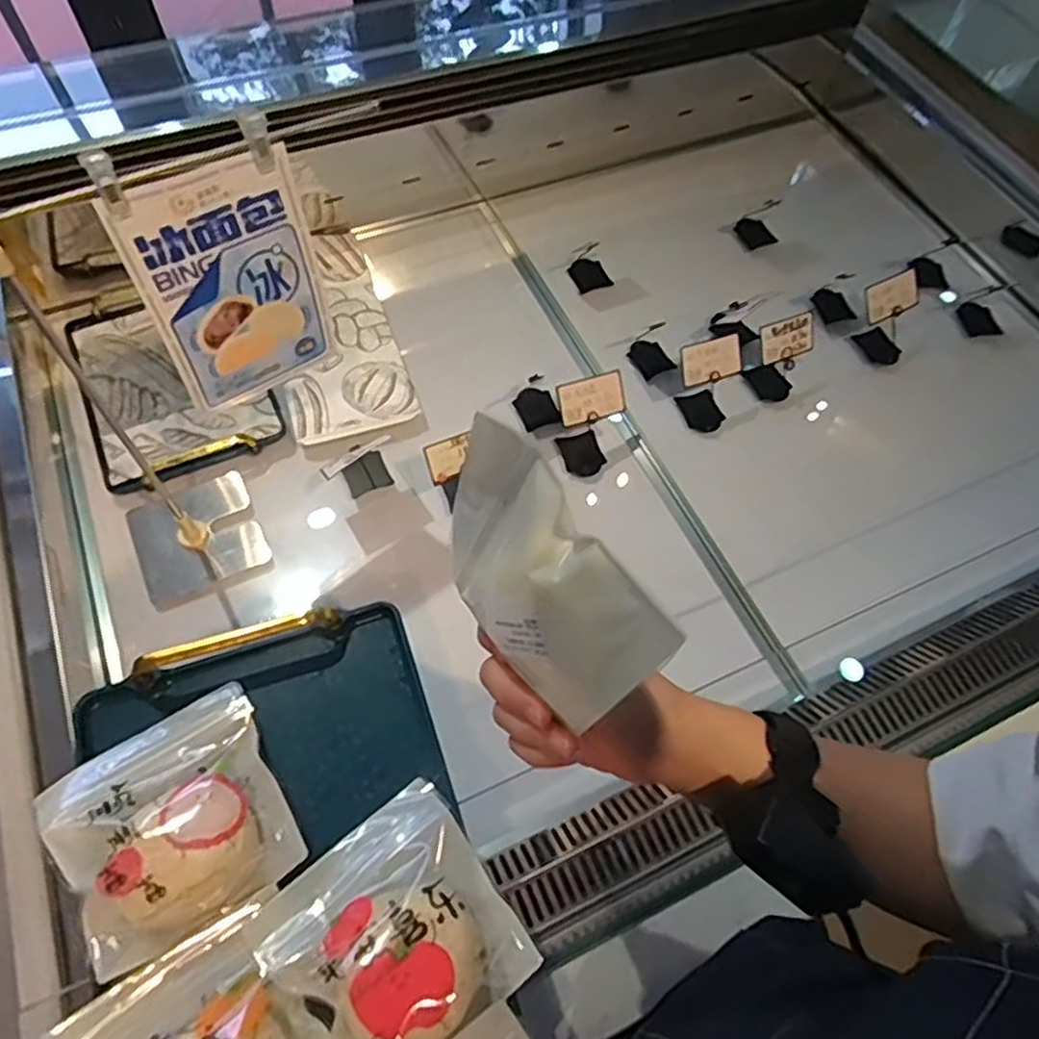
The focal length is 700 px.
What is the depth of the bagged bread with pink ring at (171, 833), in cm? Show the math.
Edges: (70, 889), (275, 777)
Actual size ≈ 13.9 cm
Size in pixels = √((275 - 70)² + (889 - 777)²) = 234 px
Depth = focal length · actual size / size in pixels = 700 · 13.9 / 234 = 41.6 cm
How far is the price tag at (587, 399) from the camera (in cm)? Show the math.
Edges: (558, 408), (623, 391)
Actual size ≈ 8.2 cm
Size in pixels = √((623 - 558)² + (408 - 391)²) = 67 px
Depth = focal length · actual size / size in pixels = 700 · 8.2 / 67 = 85.7 cm
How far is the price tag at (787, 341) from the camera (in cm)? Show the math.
Edges: (760, 338), (814, 338)
Actual size ≈ 7.2 cm
Size in pixels = 814 - 760 = 54 px
Depth = focal length · actual size / size in pixels = 700 · 7.2 / 54 = 93.3 cm
